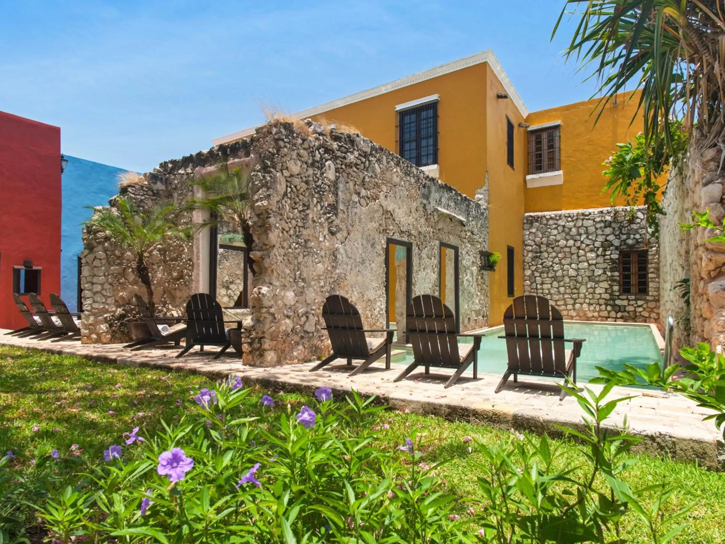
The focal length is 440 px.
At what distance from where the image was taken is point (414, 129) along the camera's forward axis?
1360 cm

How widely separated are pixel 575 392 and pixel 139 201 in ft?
29.5

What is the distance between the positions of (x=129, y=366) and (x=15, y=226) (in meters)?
10.3

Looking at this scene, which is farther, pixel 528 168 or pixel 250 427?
pixel 528 168

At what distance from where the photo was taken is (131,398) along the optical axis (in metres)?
4.03

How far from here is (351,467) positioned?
1.19 metres

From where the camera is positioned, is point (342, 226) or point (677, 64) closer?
point (677, 64)

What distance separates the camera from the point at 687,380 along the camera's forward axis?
1.01 meters

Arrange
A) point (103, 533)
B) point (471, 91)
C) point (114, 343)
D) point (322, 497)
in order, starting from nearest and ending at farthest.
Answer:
point (322, 497) → point (103, 533) → point (114, 343) → point (471, 91)

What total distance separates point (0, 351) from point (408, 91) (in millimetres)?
11903

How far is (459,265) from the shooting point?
10.9 meters

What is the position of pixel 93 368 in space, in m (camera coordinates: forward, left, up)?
(5.62, 3.45, -1.24)

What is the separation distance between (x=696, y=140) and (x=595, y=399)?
5.03 meters

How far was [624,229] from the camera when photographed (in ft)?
46.2

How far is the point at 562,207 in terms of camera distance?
50.1 feet

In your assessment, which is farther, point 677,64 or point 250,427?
point 677,64

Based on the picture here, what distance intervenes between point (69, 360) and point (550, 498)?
7.01 metres

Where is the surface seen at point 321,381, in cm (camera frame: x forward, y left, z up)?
(449, 42, -111)

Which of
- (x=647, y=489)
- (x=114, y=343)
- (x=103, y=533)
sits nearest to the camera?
(x=647, y=489)

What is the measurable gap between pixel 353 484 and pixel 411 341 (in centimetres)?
370

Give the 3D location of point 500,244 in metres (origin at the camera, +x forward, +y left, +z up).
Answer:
(13.58, -4.17, 0.82)

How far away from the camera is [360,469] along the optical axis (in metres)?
1.46

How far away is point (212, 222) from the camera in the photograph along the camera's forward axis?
7.17 metres
